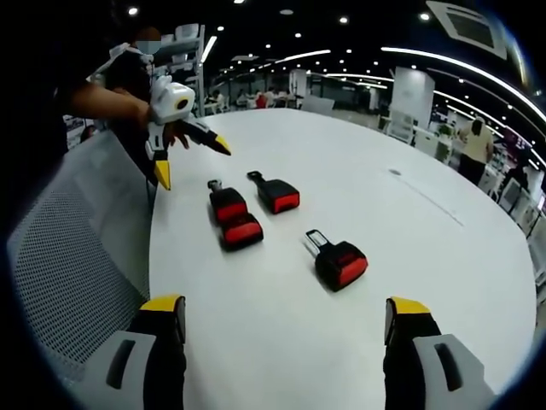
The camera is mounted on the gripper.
1. What's the depth to the point at (345, 82)?
Roughly 4796 millimetres
2. What's the depth to the point at (356, 290)?
Roughly 182 millimetres
3. What's the depth to the point at (405, 120)?
Roughly 2205 millimetres
4. What's the depth to the point at (259, 137)?
Roughly 688 millimetres
5. What's the depth to the point at (192, 258)?
Roughly 216 millimetres
6. What's the depth to the point at (212, 323)?
Roughly 151 millimetres
7. Checking: how far is the point at (343, 199) from my camera right now?
Roughly 331 millimetres
